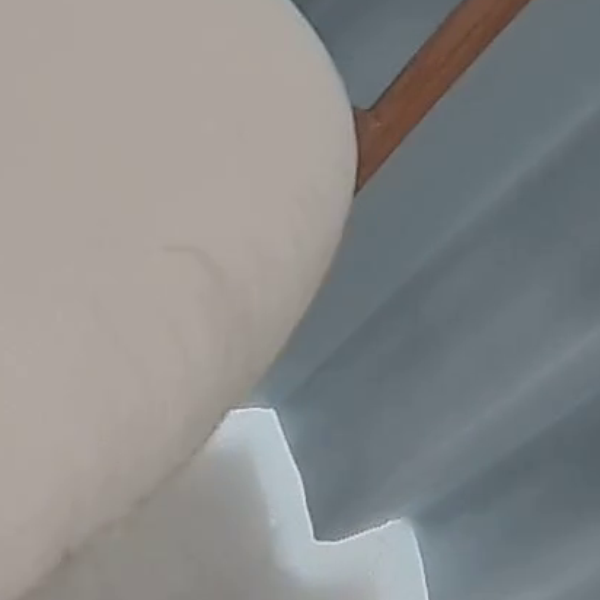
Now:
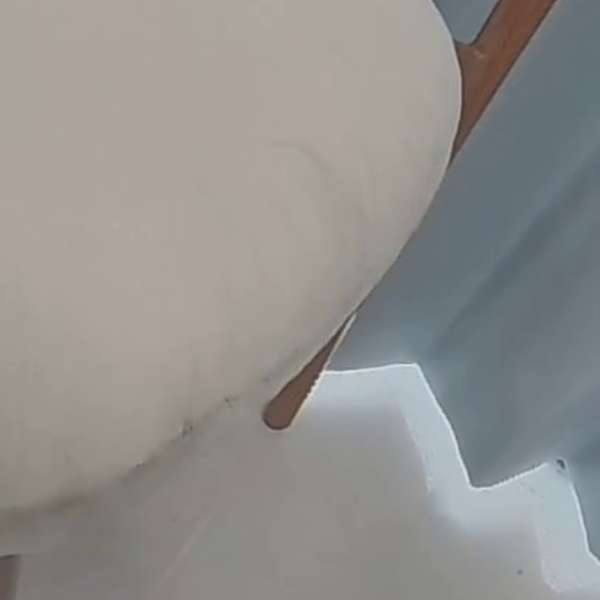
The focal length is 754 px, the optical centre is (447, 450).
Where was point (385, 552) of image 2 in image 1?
[228, 596]
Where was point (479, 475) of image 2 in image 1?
[325, 528]
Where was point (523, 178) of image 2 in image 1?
[401, 238]
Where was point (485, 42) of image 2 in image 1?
[383, 110]
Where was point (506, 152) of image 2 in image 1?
[387, 212]
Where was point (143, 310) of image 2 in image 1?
[26, 435]
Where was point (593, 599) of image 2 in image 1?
out of view
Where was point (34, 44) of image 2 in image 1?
out of view
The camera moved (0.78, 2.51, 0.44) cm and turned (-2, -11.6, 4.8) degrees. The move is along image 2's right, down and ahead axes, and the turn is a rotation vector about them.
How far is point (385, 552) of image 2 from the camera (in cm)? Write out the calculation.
Same point in image 1: (228, 596)
Lens distortion: too large to triangulate
Depth ≈ 68.0 cm
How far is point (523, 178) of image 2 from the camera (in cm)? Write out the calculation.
Same point in image 1: (401, 238)
Lens distortion: too large to triangulate
Depth ≈ 59.3 cm
